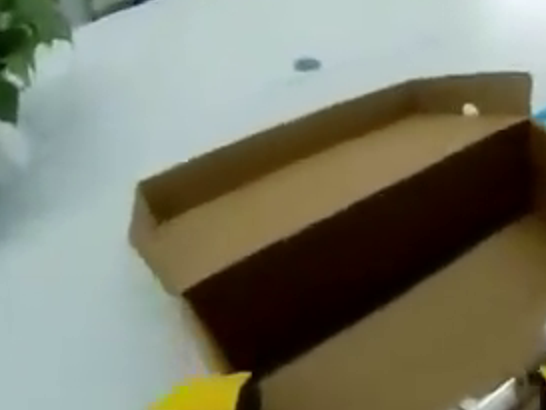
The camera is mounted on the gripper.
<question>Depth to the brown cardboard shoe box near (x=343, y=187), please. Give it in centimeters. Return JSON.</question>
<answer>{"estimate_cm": 28.4}</answer>
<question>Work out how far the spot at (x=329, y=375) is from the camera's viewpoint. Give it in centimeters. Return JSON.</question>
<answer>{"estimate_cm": 26.2}</answer>
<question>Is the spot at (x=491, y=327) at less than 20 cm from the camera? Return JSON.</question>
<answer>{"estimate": false}</answer>
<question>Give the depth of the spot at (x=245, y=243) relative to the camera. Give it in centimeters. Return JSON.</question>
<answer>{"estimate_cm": 25.3}</answer>
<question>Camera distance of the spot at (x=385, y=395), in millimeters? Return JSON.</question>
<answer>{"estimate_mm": 244}</answer>
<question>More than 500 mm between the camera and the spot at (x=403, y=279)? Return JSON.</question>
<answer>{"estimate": false}</answer>
